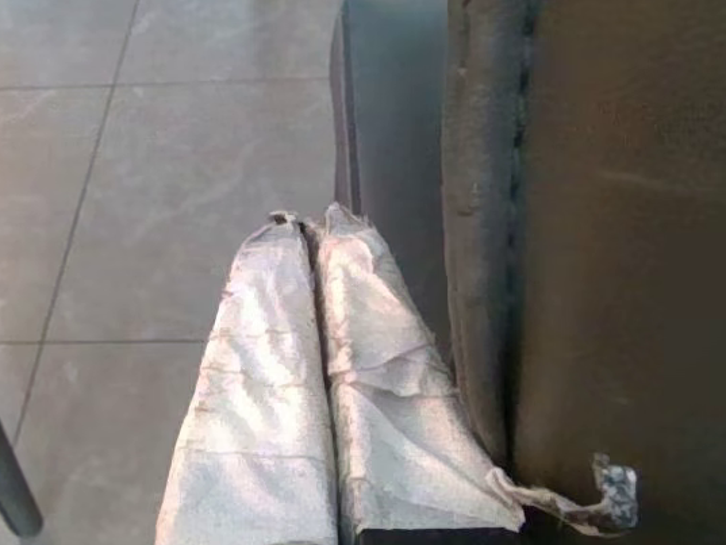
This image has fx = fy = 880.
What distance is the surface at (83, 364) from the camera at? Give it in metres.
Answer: 0.933 metres.
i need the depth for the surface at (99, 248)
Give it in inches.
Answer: 41.6 inches.
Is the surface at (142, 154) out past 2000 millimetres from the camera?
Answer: No.
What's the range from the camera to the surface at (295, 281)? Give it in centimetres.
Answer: 11.5 centimetres.
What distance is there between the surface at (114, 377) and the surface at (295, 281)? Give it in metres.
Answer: 0.858 metres.
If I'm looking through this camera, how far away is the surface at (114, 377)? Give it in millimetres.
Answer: 925 millimetres.
